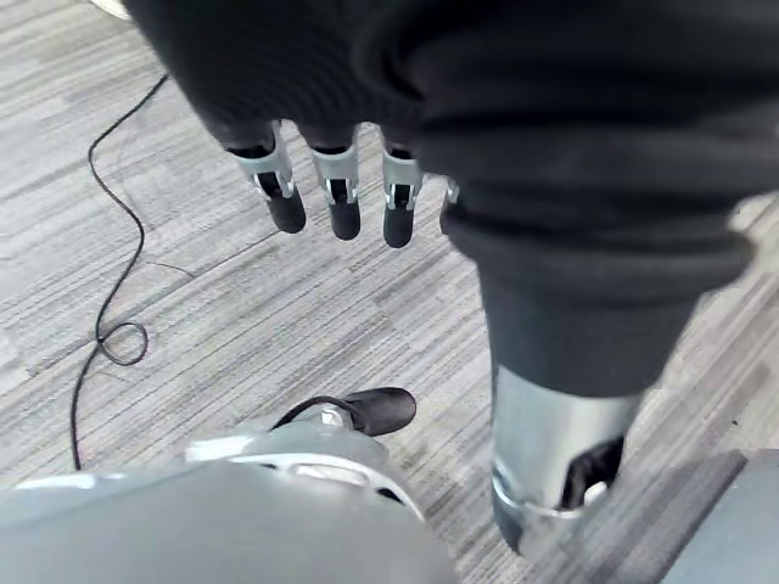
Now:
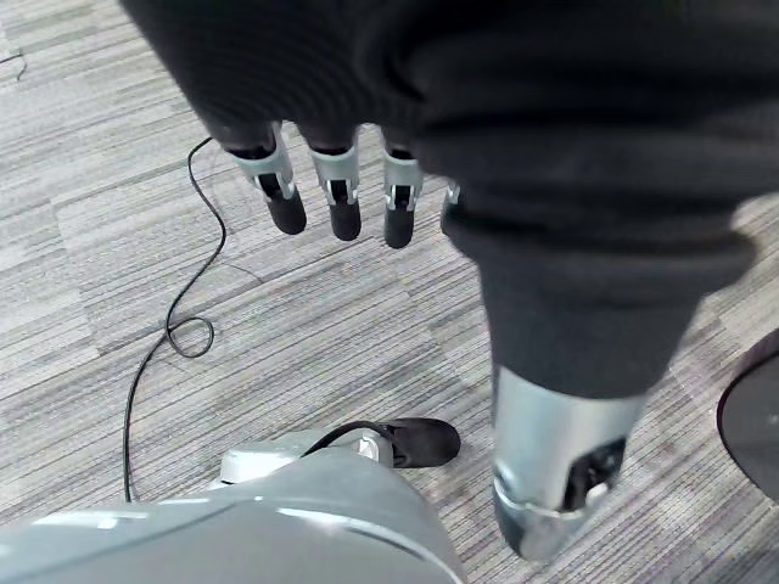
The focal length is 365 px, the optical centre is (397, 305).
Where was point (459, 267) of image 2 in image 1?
hidden
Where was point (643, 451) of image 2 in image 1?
hidden
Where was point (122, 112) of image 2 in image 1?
[11, 111]
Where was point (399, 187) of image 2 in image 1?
on the gripper
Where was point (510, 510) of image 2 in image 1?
on the gripper
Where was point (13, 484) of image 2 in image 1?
out of view
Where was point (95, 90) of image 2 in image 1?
out of view
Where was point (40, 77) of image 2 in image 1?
out of view
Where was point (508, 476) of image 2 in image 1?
on the gripper
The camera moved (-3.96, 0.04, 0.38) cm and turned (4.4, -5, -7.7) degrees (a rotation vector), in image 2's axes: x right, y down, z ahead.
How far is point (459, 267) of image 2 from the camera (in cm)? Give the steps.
In image 1: hidden, so can't triangulate
Depth by eye ~ 63.8 cm
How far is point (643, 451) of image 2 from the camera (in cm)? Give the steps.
In image 1: hidden, so can't triangulate
Depth by eye ~ 55.5 cm
